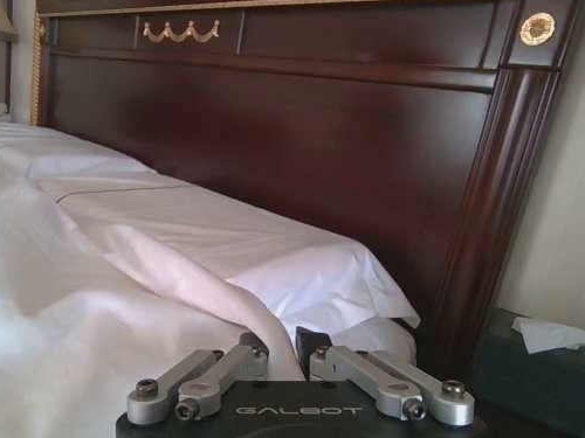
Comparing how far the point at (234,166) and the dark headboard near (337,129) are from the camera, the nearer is the dark headboard near (337,129).
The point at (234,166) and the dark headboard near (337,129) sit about 32.0 centimetres from each other.
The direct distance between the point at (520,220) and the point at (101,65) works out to 142.3 centimetres.
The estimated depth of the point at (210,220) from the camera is 79.5 centimetres.
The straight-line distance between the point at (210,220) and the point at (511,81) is 52.3 centimetres.
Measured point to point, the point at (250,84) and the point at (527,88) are 61.5 centimetres apart.
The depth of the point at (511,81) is 71.5 centimetres.
